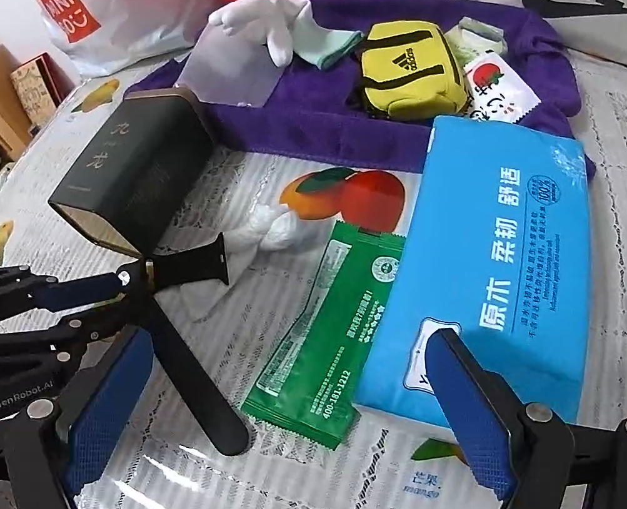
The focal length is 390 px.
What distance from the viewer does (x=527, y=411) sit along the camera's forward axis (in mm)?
74

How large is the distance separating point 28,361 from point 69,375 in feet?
0.07

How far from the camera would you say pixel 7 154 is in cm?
88.4

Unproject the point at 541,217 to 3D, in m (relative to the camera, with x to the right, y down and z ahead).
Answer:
(0.099, -0.014, 0.145)

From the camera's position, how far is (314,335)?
0.20m

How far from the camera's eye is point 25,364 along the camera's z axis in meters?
0.14

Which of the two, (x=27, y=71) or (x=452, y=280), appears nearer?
(x=452, y=280)

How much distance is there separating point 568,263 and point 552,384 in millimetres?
50

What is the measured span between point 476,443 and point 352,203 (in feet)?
0.61

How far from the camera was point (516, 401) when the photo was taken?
78mm

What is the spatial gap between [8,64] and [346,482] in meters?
1.11

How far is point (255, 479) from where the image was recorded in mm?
170

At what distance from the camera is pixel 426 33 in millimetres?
256

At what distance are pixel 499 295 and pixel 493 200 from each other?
4.5cm

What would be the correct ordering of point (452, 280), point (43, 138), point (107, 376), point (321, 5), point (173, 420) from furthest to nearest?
point (43, 138), point (321, 5), point (173, 420), point (452, 280), point (107, 376)

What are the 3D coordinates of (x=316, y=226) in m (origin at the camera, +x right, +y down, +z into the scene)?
(0.002, -0.018, 0.246)

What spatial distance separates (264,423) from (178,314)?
92mm

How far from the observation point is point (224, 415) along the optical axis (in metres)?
0.19

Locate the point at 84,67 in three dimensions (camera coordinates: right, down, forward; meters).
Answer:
(-0.346, -0.281, 0.457)

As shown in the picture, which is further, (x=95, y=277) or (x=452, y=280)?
(x=95, y=277)

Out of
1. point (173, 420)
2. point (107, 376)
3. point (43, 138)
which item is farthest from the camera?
point (43, 138)

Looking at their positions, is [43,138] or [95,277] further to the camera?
[43,138]

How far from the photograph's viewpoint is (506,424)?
7.1 centimetres
